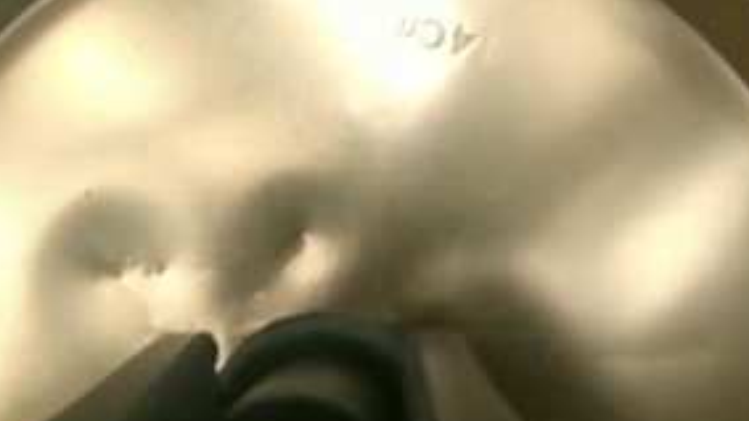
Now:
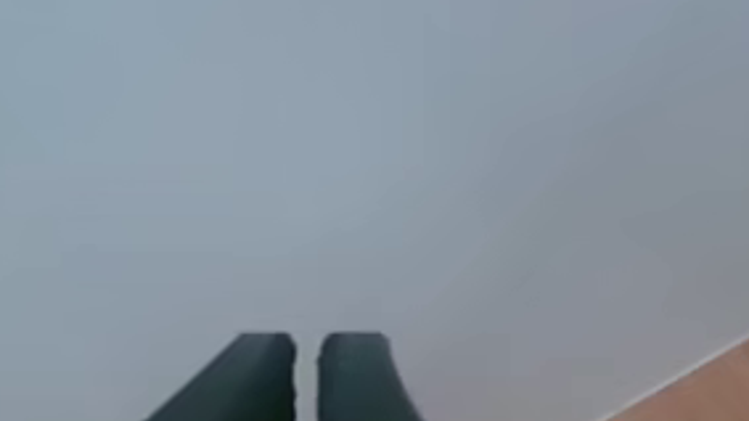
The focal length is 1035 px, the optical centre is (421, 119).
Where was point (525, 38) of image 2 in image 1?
hidden
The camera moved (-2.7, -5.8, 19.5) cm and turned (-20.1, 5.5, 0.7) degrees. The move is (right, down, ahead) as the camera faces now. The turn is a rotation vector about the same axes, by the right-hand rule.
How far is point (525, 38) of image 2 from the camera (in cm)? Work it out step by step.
In image 1: hidden, so can't triangulate
Estimated depth ~ 34.8 cm
